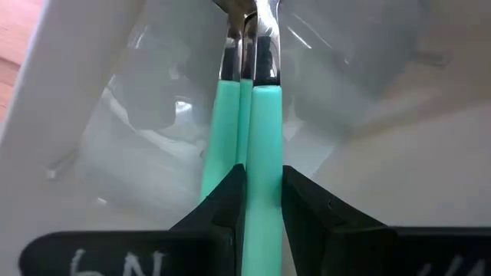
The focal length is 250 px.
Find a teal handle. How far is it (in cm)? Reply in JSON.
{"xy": [222, 140], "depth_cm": 11.6}
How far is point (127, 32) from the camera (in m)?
0.12
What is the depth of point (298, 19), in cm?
11.6
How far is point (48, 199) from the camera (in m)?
0.15
